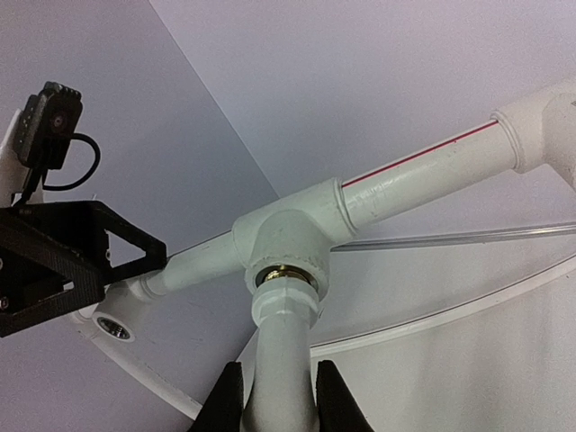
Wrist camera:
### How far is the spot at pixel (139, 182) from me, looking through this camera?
Somewhere near 55.6 centimetres.

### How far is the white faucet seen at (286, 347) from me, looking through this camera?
Somewhere near 9.3 centimetres.

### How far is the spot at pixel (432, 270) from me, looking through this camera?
Somewhere near 55.8 centimetres.

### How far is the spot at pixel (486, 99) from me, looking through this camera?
Somewhere near 40.4 centimetres.

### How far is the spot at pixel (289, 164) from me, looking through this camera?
Somewhere near 72.5 centimetres.

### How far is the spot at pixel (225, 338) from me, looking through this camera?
Somewhere near 65.7 centimetres.

